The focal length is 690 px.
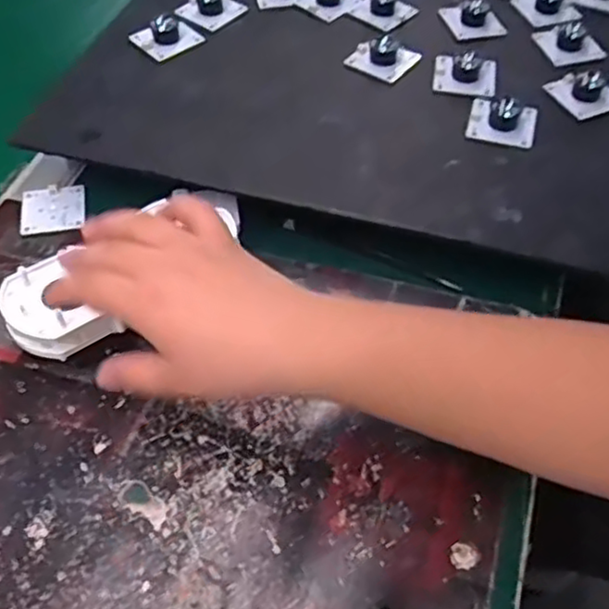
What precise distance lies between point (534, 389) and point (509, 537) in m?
0.082

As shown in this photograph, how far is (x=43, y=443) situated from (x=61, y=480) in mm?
26

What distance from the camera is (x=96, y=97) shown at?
498 mm

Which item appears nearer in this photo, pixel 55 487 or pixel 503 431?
pixel 503 431

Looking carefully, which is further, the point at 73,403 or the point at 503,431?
the point at 73,403

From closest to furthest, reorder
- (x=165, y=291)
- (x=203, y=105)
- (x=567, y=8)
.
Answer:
(x=165, y=291), (x=203, y=105), (x=567, y=8)

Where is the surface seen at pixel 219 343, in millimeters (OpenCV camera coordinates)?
(-38, 18, 311)

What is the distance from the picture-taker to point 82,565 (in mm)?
337

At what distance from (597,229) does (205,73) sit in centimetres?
29.7

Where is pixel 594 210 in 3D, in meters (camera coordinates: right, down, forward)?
(0.180, -0.058, 0.426)

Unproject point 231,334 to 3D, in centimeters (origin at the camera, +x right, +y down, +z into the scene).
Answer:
(-3.3, 1.4, 31.0)

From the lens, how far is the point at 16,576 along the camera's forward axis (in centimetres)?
33.3

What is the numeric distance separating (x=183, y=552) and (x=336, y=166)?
0.848 ft

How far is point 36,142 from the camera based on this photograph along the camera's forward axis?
0.484 metres

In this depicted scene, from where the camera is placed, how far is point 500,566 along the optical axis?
33.2cm

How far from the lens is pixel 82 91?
1.653 ft

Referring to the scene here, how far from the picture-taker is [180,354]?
316 millimetres

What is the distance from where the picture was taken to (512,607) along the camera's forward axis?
0.321 meters

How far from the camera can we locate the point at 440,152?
0.474 meters

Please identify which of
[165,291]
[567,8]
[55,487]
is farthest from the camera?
[567,8]

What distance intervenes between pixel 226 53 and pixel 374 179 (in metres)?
0.169

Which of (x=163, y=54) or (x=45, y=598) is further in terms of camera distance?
(x=163, y=54)

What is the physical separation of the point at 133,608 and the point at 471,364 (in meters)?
0.198
